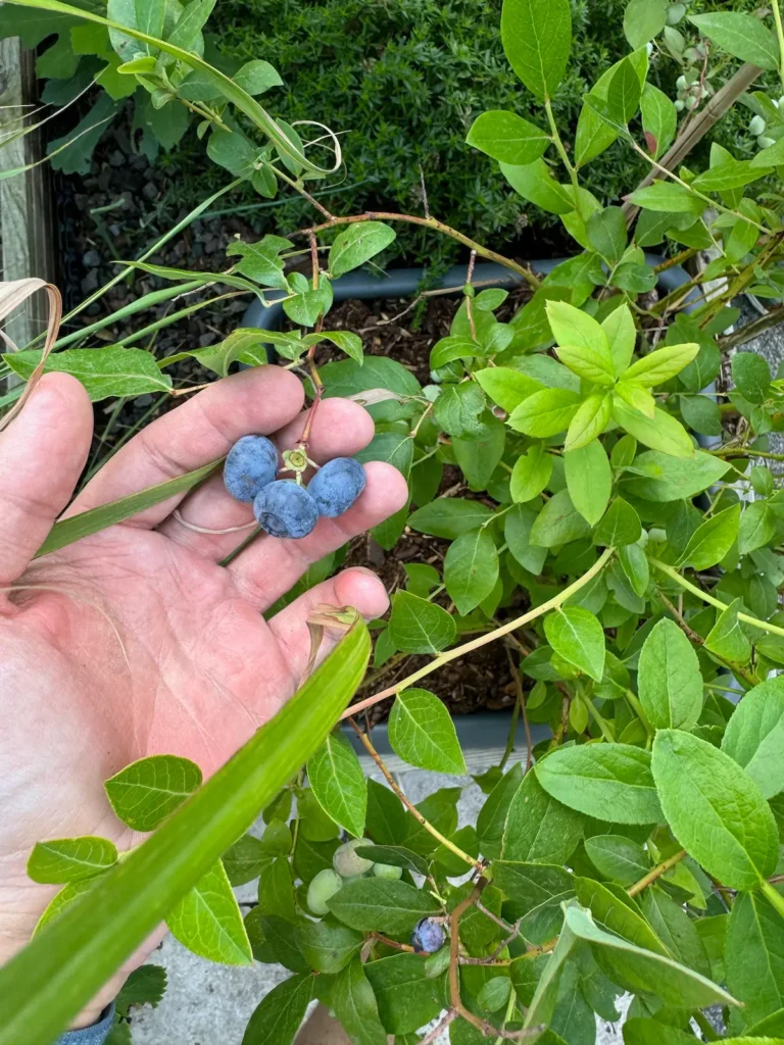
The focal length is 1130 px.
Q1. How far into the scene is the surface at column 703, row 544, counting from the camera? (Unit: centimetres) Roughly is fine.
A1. 30

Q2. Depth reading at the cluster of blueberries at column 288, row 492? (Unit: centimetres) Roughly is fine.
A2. 28

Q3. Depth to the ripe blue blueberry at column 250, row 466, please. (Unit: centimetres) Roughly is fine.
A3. 30

